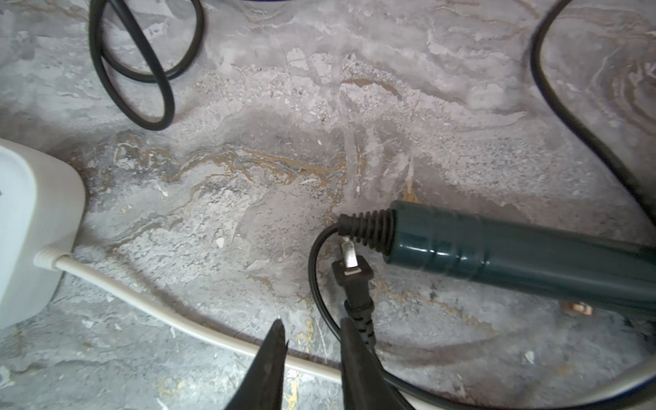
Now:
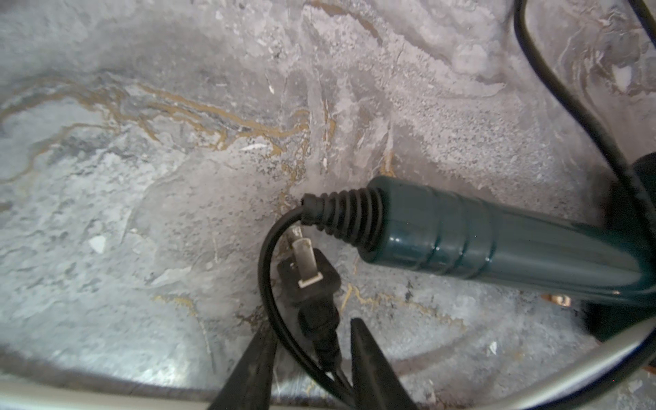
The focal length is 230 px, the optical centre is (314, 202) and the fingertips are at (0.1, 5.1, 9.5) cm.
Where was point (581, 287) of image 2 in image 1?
[601, 297]
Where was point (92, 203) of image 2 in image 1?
[218, 219]
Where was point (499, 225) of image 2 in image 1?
[492, 238]
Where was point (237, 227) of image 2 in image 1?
[297, 234]
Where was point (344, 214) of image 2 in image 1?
[366, 228]
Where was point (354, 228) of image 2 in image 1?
[374, 238]
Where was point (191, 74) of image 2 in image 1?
[271, 139]
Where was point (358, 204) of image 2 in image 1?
[377, 221]
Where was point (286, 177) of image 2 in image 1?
[330, 200]
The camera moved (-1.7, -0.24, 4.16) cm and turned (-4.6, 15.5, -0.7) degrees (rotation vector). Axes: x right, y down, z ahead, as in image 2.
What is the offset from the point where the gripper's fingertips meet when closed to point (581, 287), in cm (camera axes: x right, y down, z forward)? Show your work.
In image 1: (601, 297)
Lens distortion: small
Corrected for the turn = (601, 297) rotated by (4.6, -15.5, 0.7) degrees = (475, 260)
Parallax in x = 475 - 581 = -106 px
Pixels from centre = 475 - 314 = 161 px
Depth = (focal length * move right - pixels from centre * move ahead) / parallax = (230 * (-1.7) - 161 * 4.16) / (-106) = (-391 - 669.76) / (-106) = -1060.76 / (-106) = 10.0 cm
Right of the camera: about 11.7 cm
Down from the camera: about 3.5 cm
From the fingertips = (right, down, depth) - fingertips = (11.7, 3.5, 10.0) - (0.1, 5.1, 9.5) = (11.6, -1.6, 0.5) cm
Is that point where the fingertips would close? no
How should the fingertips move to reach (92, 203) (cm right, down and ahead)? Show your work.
In image 1: (218, 219)
Lens distortion: small
Corrected for the turn = (218, 219) rotated by (4.6, -15.5, 0.7) degrees = (134, 200)
Parallax in x = 134 - 92 = 42 px
Pixels from centre = 134 - 314 = -180 px
Depth = (focal length * move right - pixels from centre * move ahead) / parallax = (230 * (-1.7) - (-180) * 4.16) / 42 = (-391 - (-748.8)) / 42 = 357.8 / 42 = 8.5 cm
Right of the camera = (x - centre x) * depth / focal length = (92 - 314) * 8.5 / 230 = -8.2 cm
Down from the camera = (y - centre y) * depth / focal length = (203 - 202) * 8.5 / 230 = 0.0 cm
From the fingertips = (right, down, depth) - fingertips = (-8.2, 0.0, 8.5) - (0.1, 5.1, 9.5) = (-8.3, -5.1, -1.0) cm
Is that point where the fingertips would close? no
